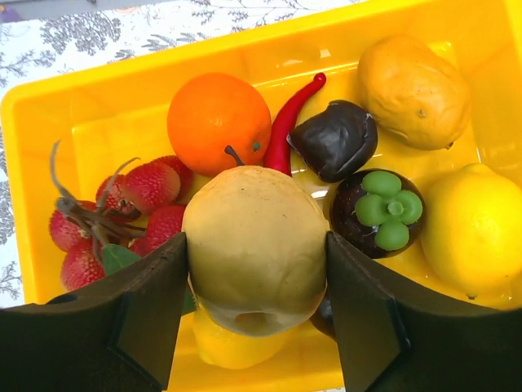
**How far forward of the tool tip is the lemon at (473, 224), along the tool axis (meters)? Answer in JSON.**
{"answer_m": 0.036}

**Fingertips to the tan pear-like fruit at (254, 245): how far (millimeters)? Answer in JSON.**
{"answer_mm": 28}

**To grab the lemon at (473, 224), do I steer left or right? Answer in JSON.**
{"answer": "right"}

